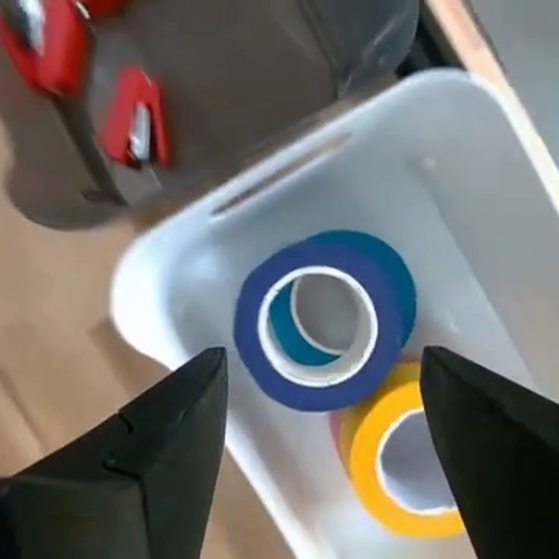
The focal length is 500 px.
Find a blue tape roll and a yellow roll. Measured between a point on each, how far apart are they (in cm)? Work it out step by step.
Blue tape roll: pixel (328, 387), depth ≈ 17.8 cm
Yellow roll: pixel (384, 437), depth ≈ 17.7 cm
Difference in the image plane ≈ 2.7 cm
Depth difference = 17.8 - 17.7 = 0.1 cm
Distance = sqrt(difference in the image plane^2 + depth difference^2) = sqrt(2.7^2 + 0.1^2) = 2.7 cm
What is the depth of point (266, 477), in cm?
23.2
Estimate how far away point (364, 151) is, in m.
0.201
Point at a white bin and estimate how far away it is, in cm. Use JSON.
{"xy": [415, 173], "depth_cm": 21.7}
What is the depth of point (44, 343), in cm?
22.7
